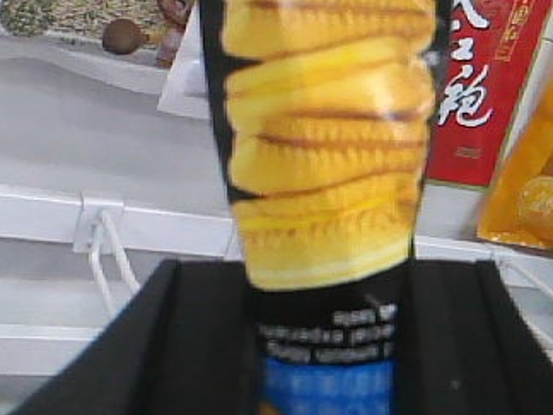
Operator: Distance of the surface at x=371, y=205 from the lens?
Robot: About 9.4 centimetres
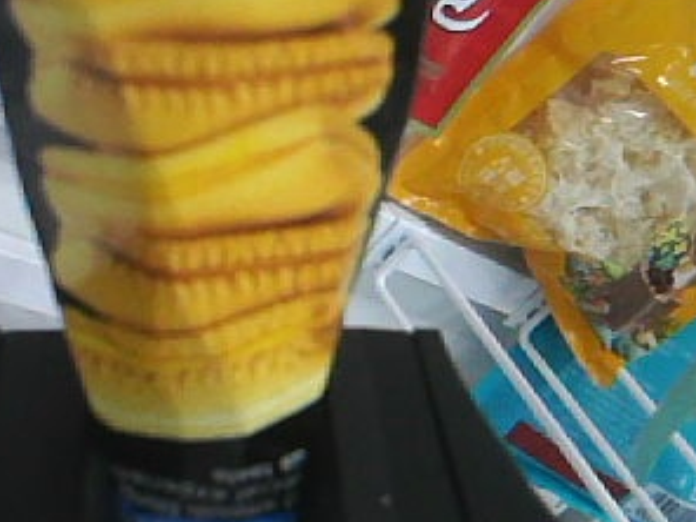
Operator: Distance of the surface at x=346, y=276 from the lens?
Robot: About 8.7 centimetres
